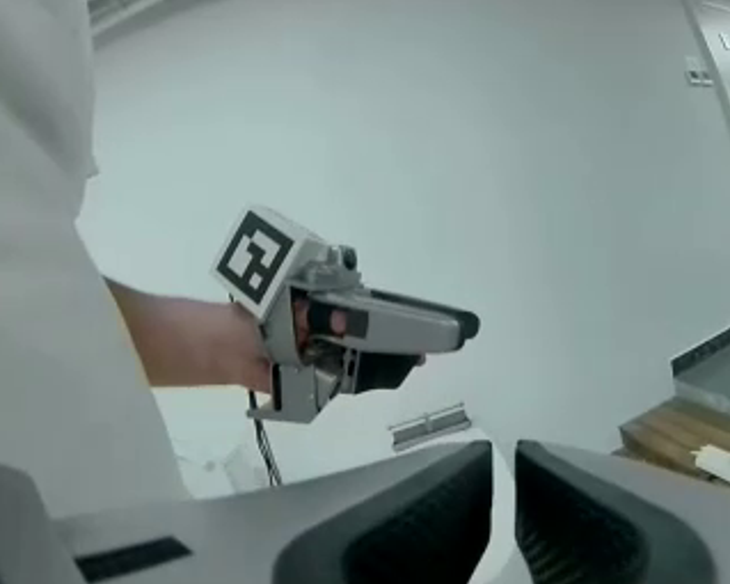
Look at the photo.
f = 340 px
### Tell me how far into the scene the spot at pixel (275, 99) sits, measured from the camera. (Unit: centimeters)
around 128.6 centimeters

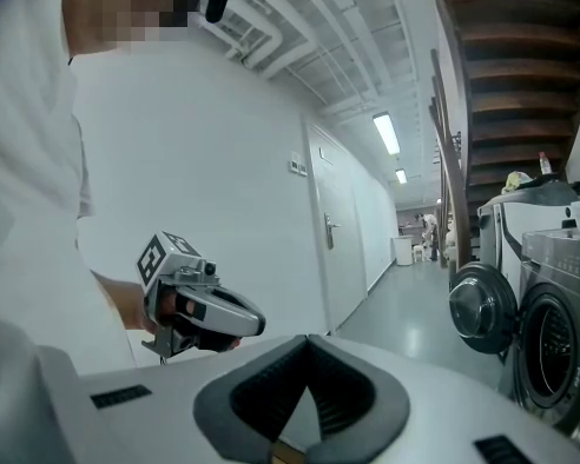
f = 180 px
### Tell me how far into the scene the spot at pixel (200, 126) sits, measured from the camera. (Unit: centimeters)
around 81.0 centimeters

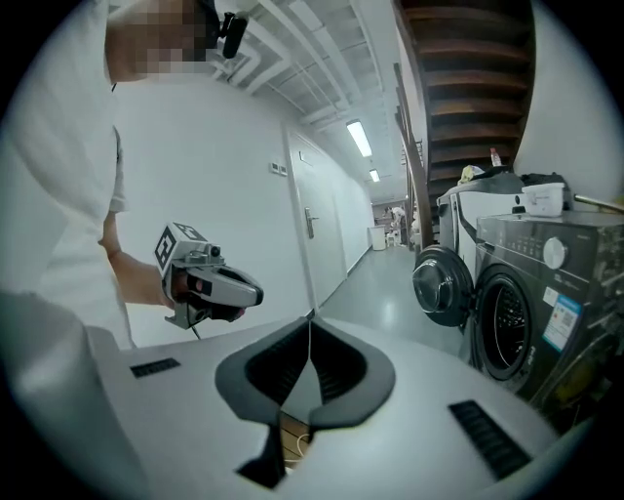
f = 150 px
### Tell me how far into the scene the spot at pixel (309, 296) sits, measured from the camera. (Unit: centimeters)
around 149.8 centimeters

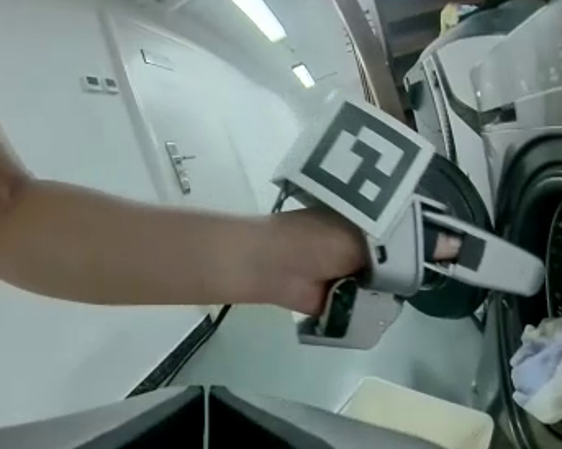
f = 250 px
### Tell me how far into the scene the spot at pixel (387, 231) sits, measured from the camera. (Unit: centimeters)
around 14.1 centimeters

